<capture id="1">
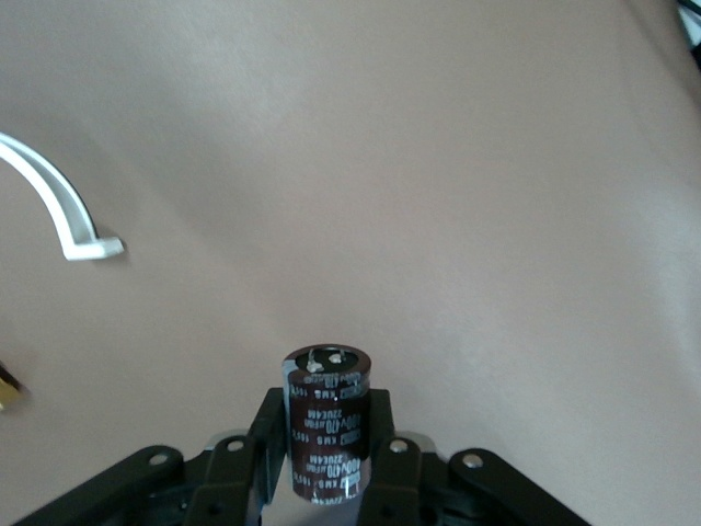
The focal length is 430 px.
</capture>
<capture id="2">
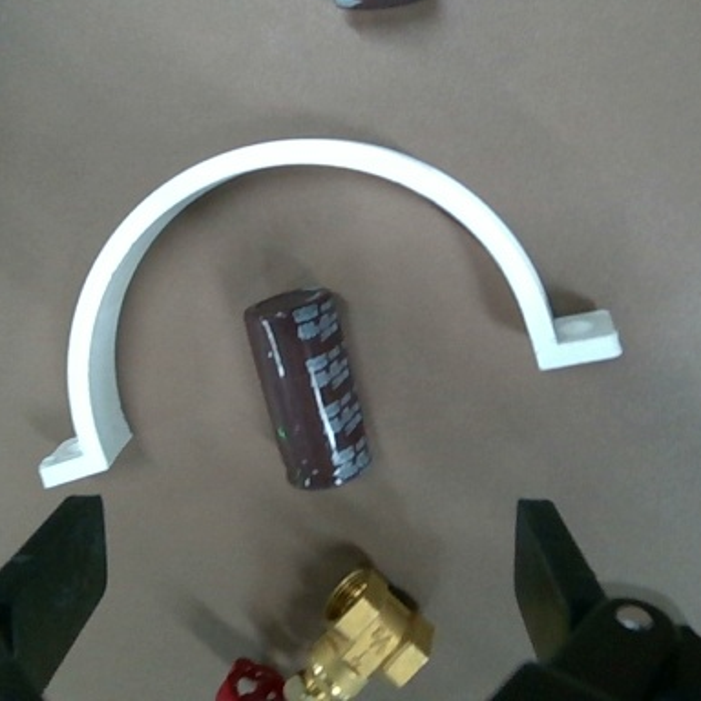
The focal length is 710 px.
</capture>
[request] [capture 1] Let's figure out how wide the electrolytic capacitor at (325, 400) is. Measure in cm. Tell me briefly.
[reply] Probably around 3 centimeters.
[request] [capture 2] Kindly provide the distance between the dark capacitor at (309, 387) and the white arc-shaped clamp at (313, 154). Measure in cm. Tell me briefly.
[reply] Straight line: 7 centimeters.
